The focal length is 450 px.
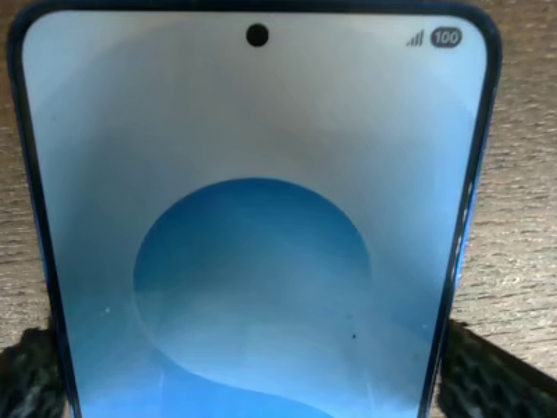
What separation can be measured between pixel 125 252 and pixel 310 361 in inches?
1.65

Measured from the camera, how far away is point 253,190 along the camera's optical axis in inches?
2.98

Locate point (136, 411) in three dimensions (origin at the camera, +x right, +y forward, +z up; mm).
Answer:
(-29, 93, -42)

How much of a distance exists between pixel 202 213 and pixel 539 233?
7.1cm

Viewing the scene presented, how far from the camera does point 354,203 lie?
7.8cm

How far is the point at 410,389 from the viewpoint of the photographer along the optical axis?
0.314 feet

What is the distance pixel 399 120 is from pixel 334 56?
0.015m

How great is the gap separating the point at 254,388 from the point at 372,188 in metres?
0.047

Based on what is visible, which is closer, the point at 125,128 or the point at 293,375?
the point at 125,128

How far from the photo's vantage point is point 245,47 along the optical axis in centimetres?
6.7

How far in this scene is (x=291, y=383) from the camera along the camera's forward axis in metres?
0.092

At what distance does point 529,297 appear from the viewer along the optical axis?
10.3 cm

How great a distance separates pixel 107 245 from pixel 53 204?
0.011m

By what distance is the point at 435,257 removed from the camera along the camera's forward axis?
0.084 metres

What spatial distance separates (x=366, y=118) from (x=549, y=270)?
0.060 m

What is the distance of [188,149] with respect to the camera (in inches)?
2.83

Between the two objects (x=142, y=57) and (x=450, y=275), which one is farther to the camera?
(x=450, y=275)

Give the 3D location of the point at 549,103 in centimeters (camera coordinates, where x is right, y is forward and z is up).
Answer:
(5.1, 8.6, 2.0)

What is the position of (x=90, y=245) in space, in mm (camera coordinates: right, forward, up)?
(-33, 77, -6)

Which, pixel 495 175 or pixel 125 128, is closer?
pixel 125 128

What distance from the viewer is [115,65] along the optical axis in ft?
0.217
